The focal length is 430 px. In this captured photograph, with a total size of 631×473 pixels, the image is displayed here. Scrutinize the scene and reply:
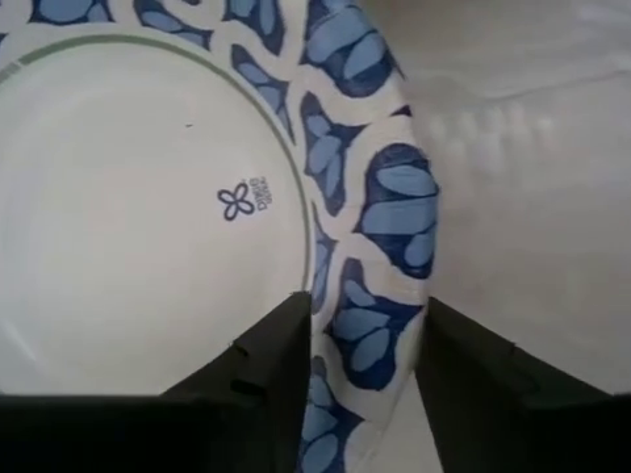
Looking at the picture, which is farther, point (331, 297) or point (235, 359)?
point (331, 297)

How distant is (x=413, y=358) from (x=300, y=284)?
43 mm

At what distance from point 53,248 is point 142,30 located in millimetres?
73

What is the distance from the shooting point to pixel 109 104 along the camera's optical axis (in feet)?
0.43

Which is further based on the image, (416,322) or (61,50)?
(61,50)

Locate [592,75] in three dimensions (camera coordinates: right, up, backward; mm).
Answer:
(84, 49, -129)

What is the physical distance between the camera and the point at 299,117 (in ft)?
0.38

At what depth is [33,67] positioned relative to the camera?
12.8cm

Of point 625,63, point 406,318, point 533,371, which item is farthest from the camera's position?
point 625,63

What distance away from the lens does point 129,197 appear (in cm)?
13.3

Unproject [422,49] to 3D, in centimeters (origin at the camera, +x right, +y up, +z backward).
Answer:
(3.5, 6.1, -13.7)

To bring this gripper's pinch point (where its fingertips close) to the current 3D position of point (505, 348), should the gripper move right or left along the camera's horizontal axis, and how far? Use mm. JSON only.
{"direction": "right", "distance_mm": 22}

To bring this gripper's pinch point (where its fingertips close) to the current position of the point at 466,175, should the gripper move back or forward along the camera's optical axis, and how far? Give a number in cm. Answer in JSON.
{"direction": "forward", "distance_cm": 2.7}

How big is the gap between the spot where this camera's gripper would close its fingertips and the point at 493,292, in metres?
0.05

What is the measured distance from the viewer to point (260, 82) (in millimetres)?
120

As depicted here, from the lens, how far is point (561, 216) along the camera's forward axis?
131mm

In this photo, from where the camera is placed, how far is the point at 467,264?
13.6cm

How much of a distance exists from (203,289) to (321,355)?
47mm

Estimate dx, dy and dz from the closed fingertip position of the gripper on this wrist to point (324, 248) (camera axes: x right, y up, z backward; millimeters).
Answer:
(-9, 16, -4)

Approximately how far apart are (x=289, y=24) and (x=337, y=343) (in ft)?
0.26

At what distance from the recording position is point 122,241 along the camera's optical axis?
0.13m

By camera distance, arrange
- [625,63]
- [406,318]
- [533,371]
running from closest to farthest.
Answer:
[533,371], [406,318], [625,63]

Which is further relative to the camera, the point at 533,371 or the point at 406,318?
the point at 406,318

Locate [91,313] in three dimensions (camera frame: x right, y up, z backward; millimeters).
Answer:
(-71, -24, -133)

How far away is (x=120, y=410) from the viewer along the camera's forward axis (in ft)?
0.11

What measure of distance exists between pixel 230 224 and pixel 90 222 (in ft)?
0.15

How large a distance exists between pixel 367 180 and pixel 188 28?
0.07m
